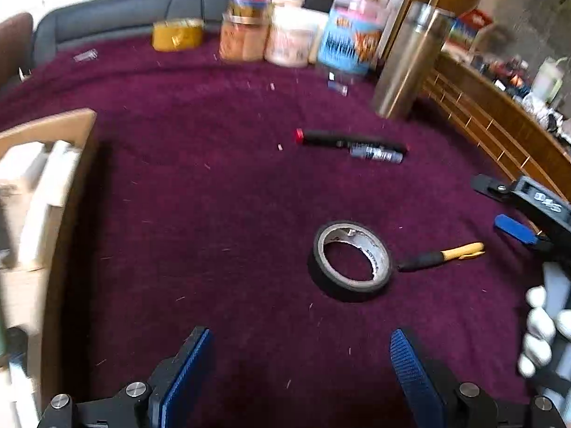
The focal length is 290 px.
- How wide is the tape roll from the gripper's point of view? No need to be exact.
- About 57 mm.
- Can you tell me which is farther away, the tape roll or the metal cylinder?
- The metal cylinder.
